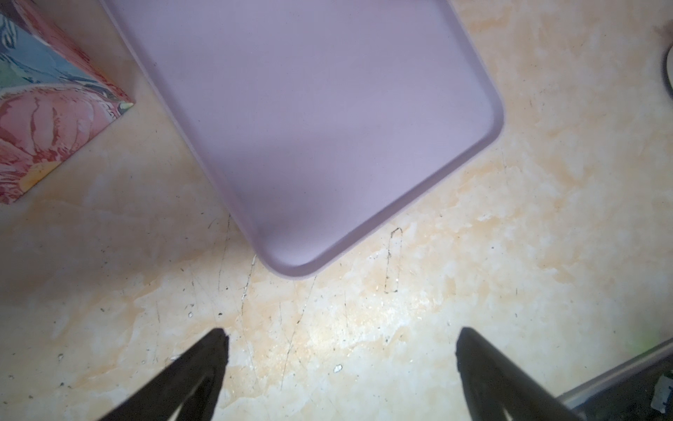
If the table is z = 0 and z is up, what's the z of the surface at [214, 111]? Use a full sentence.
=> Measured up from the table, the surface at [214, 111] is at 0 millimetres.
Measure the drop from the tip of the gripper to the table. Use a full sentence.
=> To bring its tips level with the table, the hand must descend 116 millimetres.
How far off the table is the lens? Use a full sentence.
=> The camera is 212 millimetres above the table.
